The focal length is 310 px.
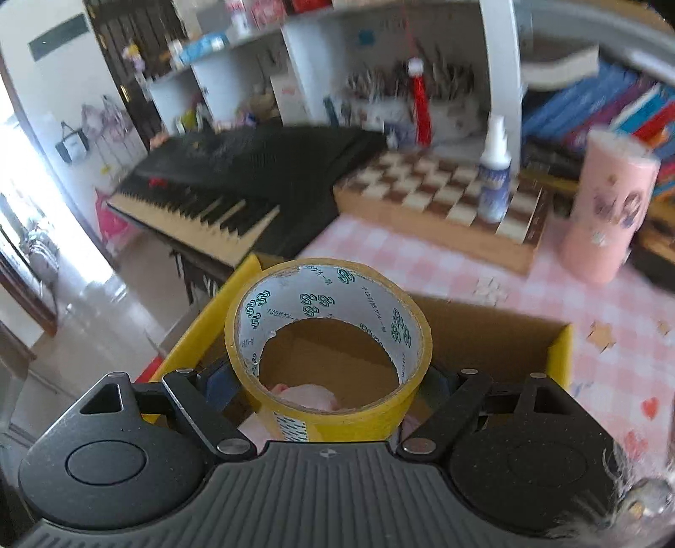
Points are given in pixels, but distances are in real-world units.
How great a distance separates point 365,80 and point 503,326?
2.080 feet

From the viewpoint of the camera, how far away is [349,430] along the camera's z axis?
0.089m

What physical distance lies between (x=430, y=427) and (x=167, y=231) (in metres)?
0.619

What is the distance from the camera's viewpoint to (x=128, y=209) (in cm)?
74.2

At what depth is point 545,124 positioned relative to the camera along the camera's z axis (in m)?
0.339

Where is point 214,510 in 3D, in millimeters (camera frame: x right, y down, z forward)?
(-18, 37, 38)

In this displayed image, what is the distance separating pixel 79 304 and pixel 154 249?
83.7cm

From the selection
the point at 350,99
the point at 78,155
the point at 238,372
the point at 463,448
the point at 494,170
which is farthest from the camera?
the point at 78,155

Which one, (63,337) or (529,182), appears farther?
(63,337)

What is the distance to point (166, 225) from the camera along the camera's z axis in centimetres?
58.3

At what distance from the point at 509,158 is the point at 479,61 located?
15.41 inches

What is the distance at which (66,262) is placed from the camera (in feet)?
6.651

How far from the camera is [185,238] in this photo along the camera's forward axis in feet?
1.706

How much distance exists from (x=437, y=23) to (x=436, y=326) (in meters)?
0.651

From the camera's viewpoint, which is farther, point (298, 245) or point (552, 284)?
point (298, 245)

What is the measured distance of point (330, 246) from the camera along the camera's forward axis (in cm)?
41.8

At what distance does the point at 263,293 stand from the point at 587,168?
12.72 inches

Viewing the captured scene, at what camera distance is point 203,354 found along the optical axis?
0.217 metres

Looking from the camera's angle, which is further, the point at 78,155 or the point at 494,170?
the point at 78,155

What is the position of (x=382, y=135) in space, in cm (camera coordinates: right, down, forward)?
(9.9, -25.5, 50.9)

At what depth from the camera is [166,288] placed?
1.711 metres

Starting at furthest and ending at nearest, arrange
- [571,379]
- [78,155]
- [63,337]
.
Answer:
1. [63,337]
2. [78,155]
3. [571,379]

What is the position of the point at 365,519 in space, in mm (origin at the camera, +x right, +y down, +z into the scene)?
(6, 37, 38)
